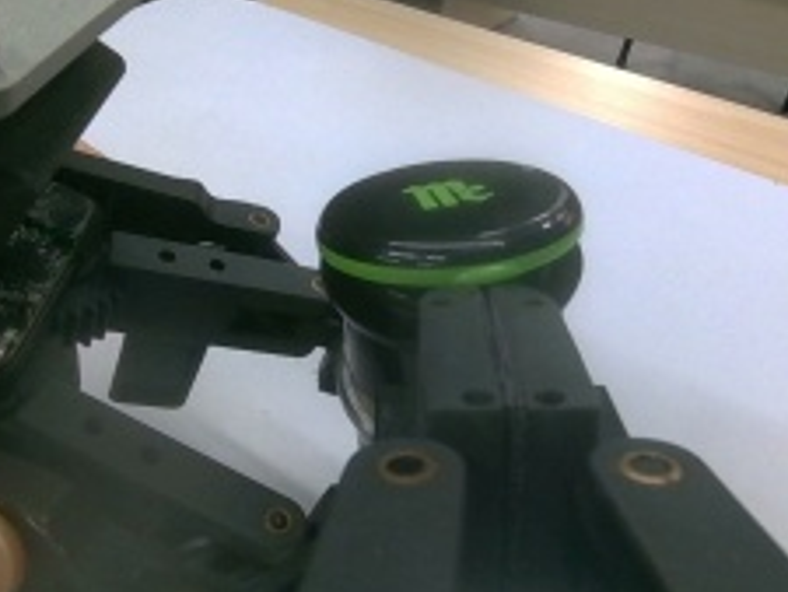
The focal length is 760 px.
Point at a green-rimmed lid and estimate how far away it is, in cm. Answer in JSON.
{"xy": [446, 222], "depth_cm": 12.4}
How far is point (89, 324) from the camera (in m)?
0.13
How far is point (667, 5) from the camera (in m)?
1.40
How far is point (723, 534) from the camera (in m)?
0.07
